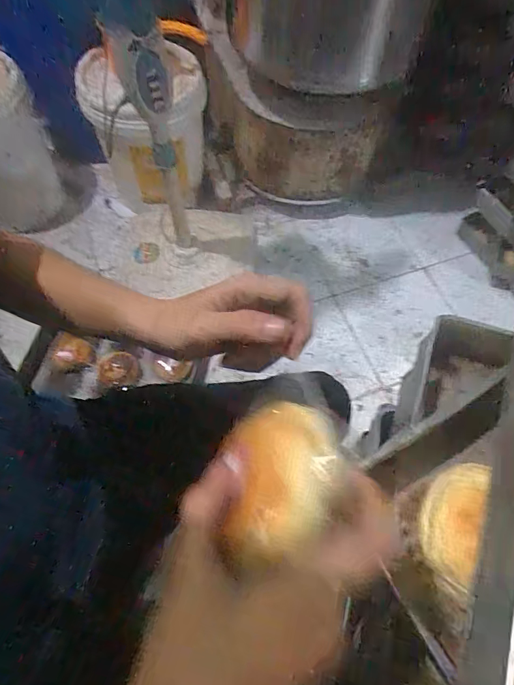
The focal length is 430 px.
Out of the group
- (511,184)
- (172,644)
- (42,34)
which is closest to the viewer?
(172,644)

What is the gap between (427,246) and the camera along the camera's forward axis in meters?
1.248

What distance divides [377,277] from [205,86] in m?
0.666

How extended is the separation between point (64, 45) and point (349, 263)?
869 millimetres

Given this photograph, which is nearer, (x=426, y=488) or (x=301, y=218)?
(x=426, y=488)

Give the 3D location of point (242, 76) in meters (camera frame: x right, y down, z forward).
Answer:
(-0.034, -0.620, 1.006)

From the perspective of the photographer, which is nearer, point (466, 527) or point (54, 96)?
point (466, 527)

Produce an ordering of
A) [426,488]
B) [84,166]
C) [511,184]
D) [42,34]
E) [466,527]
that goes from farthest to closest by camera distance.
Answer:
[84,166] → [511,184] → [42,34] → [426,488] → [466,527]

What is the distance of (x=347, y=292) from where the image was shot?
122.0 cm

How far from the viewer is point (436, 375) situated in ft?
1.522

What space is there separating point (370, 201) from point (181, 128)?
0.552 m

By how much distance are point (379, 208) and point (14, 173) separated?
3.087ft

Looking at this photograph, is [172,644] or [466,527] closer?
[172,644]

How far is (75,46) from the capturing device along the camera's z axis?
3.135ft

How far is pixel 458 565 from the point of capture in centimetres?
30.0

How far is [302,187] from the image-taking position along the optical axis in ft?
3.971

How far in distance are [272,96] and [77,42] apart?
17.30 inches

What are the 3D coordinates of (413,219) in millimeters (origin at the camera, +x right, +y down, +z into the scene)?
(445, -349, 1226)

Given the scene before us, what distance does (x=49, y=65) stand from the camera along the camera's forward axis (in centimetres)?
102.9

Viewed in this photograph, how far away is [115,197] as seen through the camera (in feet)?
4.068

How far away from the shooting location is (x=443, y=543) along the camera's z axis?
1.027 ft

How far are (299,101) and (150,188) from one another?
418 mm

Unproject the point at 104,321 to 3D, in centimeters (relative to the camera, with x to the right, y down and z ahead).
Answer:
(-12.3, -1.7, 34.8)
